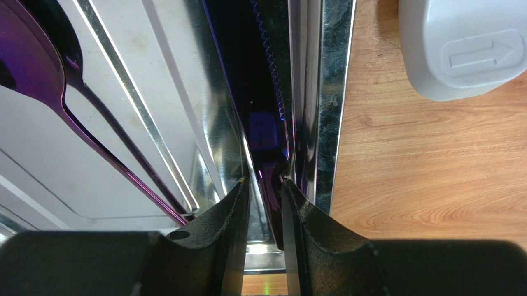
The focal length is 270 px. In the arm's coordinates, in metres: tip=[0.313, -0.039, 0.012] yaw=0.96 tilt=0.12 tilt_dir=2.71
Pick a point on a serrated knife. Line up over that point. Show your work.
Serrated knife: pixel (267, 132)
Spot straight below the gripper: (265, 182)
Gap right in the image ≈ 0.001 m
Gap up in the image ≈ 0.037 m
Image right, in the arm's axes = (cos(yaw), sin(yaw)) = (cos(0.96), sin(0.96)) = (0.574, 0.819)
Image up, in the arm's axes = (-sin(yaw), cos(yaw)) = (-0.819, 0.574)
Move = gap right · image right + gap up · image up = 0.001 · (0.574, 0.819) + 0.037 · (-0.819, 0.574) = (-0.030, 0.022) m
Goal = tip + move = (0.313, -0.039) + (-0.030, 0.022) = (0.283, -0.017) m
Distance to move = √((-0.030)² + 0.022²) = 0.037 m
Lined up to begin with (within 0.02 m)? 0.037 ≥ 0.02, so no
